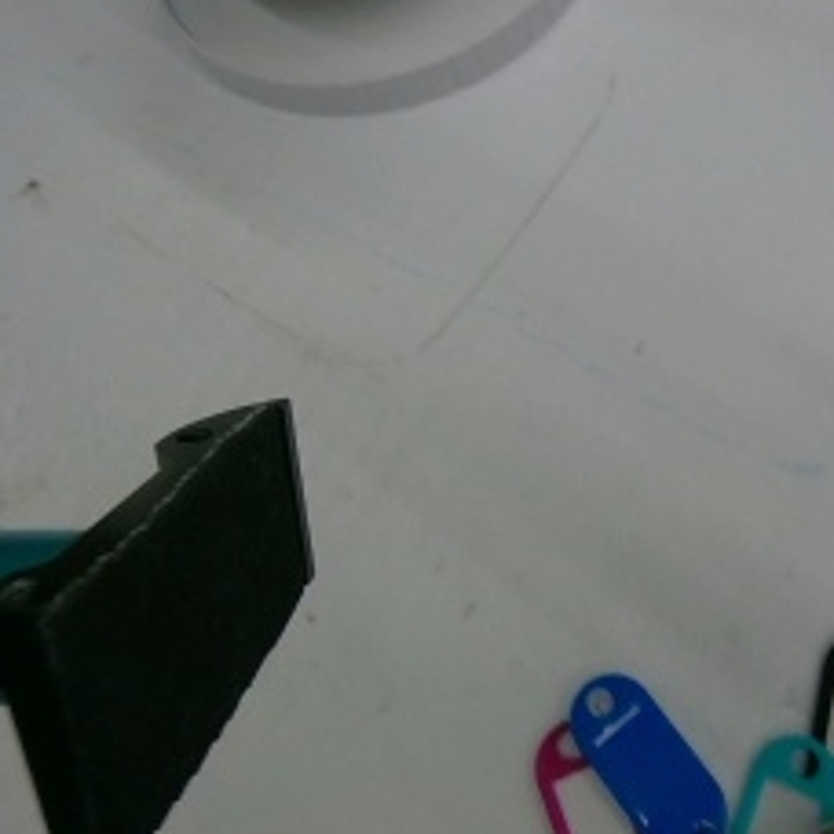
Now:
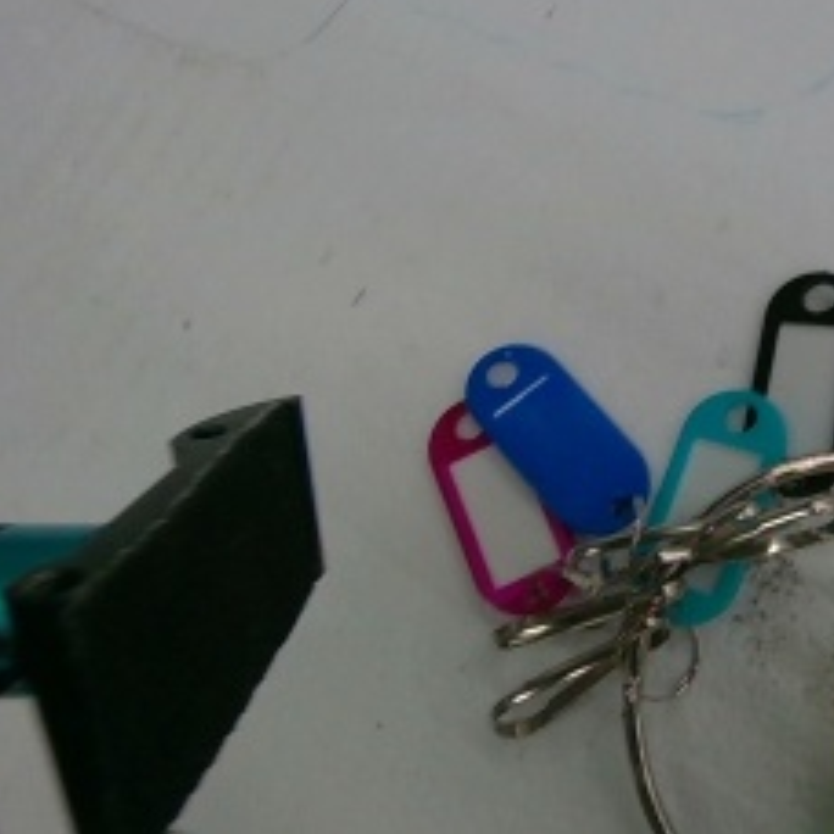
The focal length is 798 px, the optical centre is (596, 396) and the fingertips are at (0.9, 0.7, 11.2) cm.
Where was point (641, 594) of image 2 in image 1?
out of view
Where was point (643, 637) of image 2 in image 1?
out of view
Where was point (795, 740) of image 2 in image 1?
out of view
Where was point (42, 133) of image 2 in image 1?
[175, 411]
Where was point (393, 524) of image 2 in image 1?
out of view
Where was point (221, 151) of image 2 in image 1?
[342, 450]
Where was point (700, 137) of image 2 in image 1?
[769, 486]
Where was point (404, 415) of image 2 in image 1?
[512, 730]
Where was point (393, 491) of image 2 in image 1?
[503, 804]
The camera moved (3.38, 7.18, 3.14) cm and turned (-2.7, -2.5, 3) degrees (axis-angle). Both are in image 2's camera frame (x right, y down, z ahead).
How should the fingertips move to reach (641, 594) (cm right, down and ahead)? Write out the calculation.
In image 1: out of view, so can't triangulate
Depth by eye ≈ 14.6 cm
Right of the camera = (x - centre x) × depth / focal length = (641 - 596) × 14.6 / 798 = 0.8 cm
Down from the camera = (y - centre y) × depth / focal length = (594 - 396) × 14.6 / 798 = 3.6 cm
Offset = (right, down, depth) - fingertips = (0.8, 3.6, 14.6) - (0.9, 0.7, 11.2) = (-0.1, 2.9, 3.4) cm
Would the fingertips close on that exact spot? no
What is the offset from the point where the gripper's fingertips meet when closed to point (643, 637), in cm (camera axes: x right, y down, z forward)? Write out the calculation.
In image 1: out of view, so can't triangulate
Depth by eye ≈ 14.6 cm
Right of the camera = (x - centre x) × depth / focal length = (643 - 596) × 14.6 / 798 = 0.9 cm
Down from the camera = (y - centre y) × depth / focal length = (637 - 396) × 14.6 / 798 = 4.4 cm
Offset = (right, down, depth) - fingertips = (0.9, 4.4, 14.6) - (0.9, 0.7, 11.2) = (0.0, 3.7, 3.4) cm
Would the fingertips close on that exact spot? no
